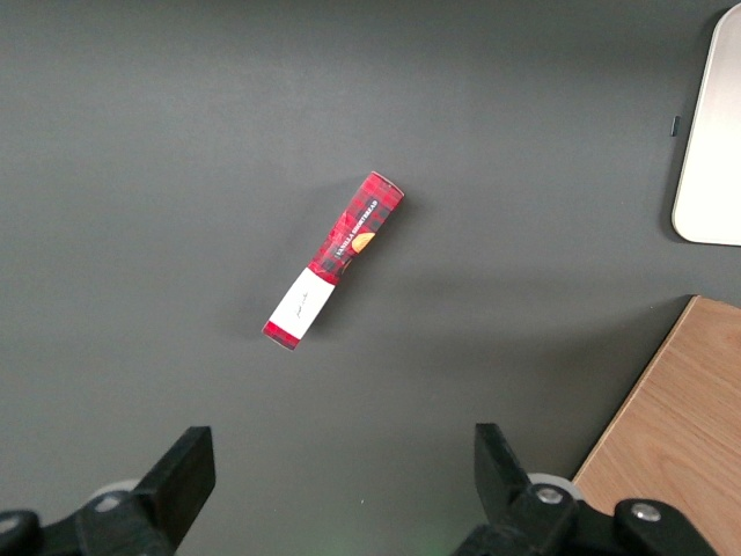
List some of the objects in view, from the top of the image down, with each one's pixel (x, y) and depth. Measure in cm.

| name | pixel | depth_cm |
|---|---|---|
| red snack packet | [376, 197] | 46.2 |
| white tray | [708, 206] | 54.7 |
| brown wooden board | [675, 439] | 51.4 |

